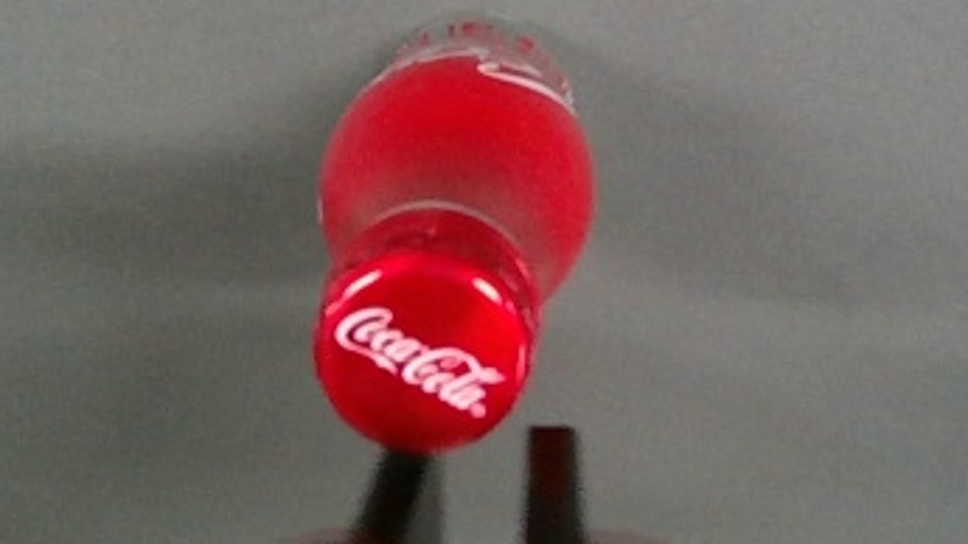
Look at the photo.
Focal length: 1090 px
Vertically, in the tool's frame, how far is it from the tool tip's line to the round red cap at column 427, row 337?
up 3.2 centimeters
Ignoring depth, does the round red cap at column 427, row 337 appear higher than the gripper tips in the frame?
yes
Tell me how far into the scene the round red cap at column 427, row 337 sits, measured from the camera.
about 12.3 centimeters
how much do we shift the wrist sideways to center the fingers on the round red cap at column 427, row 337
left 0.3 centimeters
